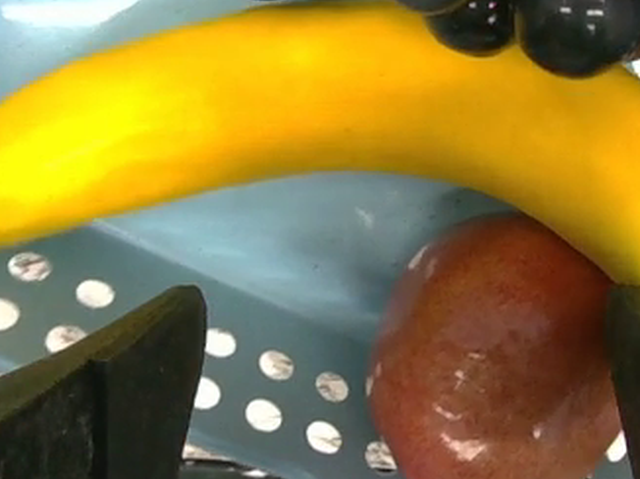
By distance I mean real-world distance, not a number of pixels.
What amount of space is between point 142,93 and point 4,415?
0.226ft

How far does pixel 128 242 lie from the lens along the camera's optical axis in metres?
0.20

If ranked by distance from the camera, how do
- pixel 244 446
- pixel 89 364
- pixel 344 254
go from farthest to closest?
pixel 344 254, pixel 244 446, pixel 89 364

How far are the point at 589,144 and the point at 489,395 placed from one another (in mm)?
52

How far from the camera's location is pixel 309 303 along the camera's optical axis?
0.665 ft

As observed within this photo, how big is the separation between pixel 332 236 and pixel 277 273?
1.8 centimetres

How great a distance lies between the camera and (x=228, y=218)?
190 millimetres

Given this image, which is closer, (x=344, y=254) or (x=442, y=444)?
(x=442, y=444)

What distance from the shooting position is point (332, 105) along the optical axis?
0.14 metres

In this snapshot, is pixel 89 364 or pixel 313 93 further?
pixel 313 93

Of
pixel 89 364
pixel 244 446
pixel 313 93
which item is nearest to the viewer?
pixel 89 364

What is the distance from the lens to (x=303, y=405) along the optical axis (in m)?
0.18

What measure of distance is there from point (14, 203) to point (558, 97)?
101 millimetres

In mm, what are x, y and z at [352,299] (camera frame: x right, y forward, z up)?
(9, 201, -15)

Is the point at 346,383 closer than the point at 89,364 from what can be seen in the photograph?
No

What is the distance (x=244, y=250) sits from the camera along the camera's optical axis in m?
0.20

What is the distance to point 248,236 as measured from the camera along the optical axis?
19.3cm

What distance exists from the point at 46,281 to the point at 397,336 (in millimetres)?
78

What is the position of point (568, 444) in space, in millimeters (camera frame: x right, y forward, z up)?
(49, 149, -41)

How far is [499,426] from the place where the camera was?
0.15 m

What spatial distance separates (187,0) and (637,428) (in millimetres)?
121

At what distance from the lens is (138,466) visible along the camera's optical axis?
120 mm

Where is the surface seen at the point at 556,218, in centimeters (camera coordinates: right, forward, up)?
(4.4, 14.1, 0.4)
